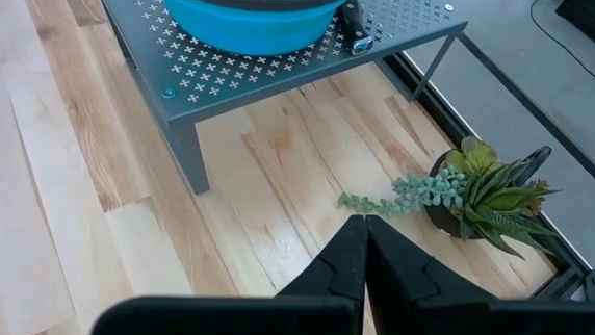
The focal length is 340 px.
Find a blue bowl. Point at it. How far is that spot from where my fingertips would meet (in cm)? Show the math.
Where the fingertips would meet: at (366, 228), depth ~ 10.9 cm
Blue bowl: at (248, 32), depth ~ 23.4 cm
Ahead = object depth - fingertip depth = 23.4 - 10.9 = 12.5 cm
Right of the fingertips ~ -7.0 cm
Down from the fingertips ~ -11.4 cm
Distance = sqrt(ahead**2 + right**2 + down**2) = sqrt(12.5**2 + (-7.0)**2 + (-11.4)**2) = 18.3 cm
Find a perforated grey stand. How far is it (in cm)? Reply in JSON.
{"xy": [198, 80], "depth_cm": 25.7}
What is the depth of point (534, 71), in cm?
203.1
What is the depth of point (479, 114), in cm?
176.1
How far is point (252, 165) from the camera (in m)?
0.385
